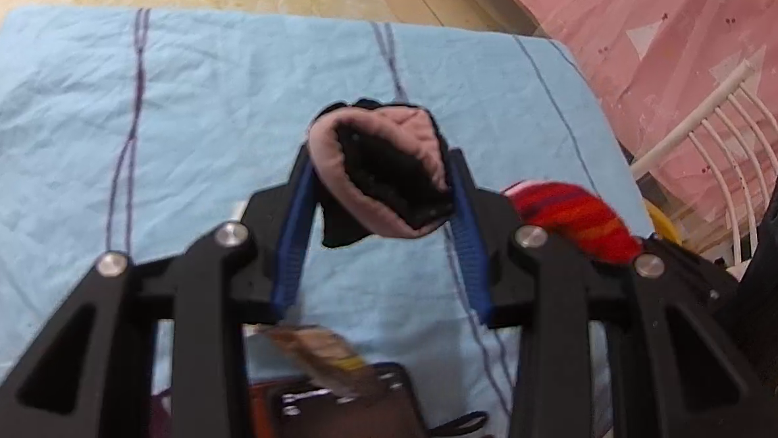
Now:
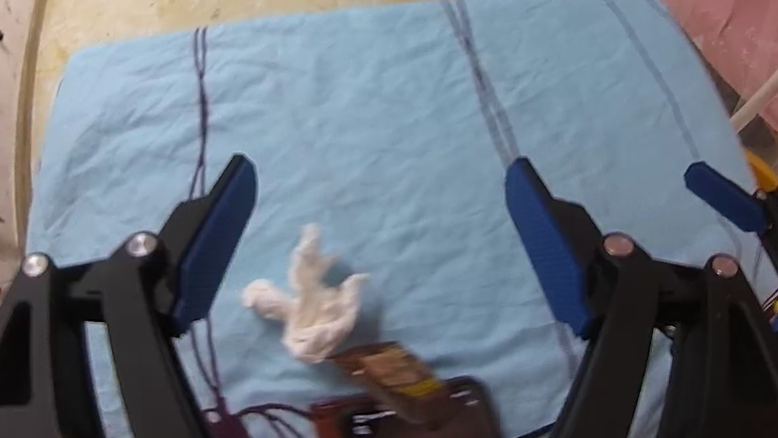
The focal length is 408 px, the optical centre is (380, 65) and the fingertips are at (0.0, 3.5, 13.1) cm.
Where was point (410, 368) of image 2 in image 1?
[339, 345]
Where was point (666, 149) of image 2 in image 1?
[566, 175]
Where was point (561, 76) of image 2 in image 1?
[473, 102]
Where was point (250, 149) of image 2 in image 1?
[182, 128]
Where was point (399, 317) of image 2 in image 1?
[320, 302]
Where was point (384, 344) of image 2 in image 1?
[307, 326]
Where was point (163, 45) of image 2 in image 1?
[106, 18]
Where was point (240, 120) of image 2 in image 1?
[175, 100]
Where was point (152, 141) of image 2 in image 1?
[84, 108]
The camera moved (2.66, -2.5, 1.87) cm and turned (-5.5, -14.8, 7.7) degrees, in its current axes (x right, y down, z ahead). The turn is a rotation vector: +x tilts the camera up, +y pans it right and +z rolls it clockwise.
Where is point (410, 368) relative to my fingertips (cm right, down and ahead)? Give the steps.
Match in image 1: (339, 345)
Lens distortion: too large to triangulate
Depth by eye ≈ 15.1 cm
Right of the camera ≈ 1.4 cm
Down from the camera ≈ 14.2 cm
Offset = (right, down, depth) − fingertips = (1.4, 14.2, 15.1) − (0.0, 3.5, 13.1) = (1.4, 10.7, 2.0) cm
Between the fingers? no
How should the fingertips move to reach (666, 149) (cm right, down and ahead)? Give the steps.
Match in image 1: (566, 175)
Lens distortion: too large to triangulate
Depth by eye ≈ 25.8 cm
Right of the camera ≈ 22.6 cm
Down from the camera ≈ 6.6 cm
Offset = (right, down, depth) − fingertips = (22.6, 6.6, 25.8) − (0.0, 3.5, 13.1) = (22.6, 3.1, 12.7) cm
Between the fingers? no
